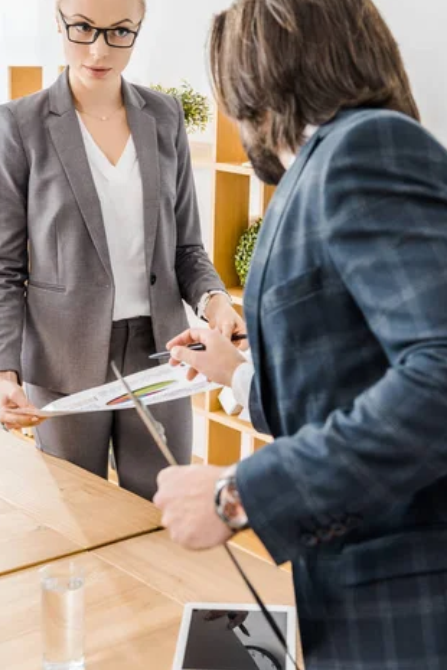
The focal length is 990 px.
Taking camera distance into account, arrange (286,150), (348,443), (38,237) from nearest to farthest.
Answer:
(348,443), (286,150), (38,237)

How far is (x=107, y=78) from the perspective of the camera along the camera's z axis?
2150mm

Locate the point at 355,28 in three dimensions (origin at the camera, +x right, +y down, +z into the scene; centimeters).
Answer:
(13, -29, 94)

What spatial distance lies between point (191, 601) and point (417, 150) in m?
0.86

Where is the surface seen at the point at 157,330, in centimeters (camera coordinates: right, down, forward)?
(-14, -1, 219)

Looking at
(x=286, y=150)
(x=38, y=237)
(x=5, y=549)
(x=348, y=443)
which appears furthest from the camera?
(x=38, y=237)

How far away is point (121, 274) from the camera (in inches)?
86.0

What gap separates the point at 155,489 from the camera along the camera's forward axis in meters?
2.25

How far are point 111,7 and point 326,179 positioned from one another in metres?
1.34

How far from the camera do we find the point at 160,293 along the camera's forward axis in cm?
220

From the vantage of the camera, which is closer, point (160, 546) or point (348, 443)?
point (348, 443)

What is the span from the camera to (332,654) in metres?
0.97

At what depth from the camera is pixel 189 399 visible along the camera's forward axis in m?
2.30

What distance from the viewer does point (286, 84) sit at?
0.94m

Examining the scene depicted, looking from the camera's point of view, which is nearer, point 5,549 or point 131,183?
point 5,549

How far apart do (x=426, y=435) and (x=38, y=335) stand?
152 centimetres

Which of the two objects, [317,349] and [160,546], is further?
[160,546]

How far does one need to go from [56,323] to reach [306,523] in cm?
139

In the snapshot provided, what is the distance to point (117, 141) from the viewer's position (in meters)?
2.23

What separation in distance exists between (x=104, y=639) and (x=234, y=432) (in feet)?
7.40

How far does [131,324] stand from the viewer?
2.20 meters

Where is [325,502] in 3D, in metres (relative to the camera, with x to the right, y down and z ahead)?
(0.09, 0.14, 0.84)

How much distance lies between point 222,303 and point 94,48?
603 mm
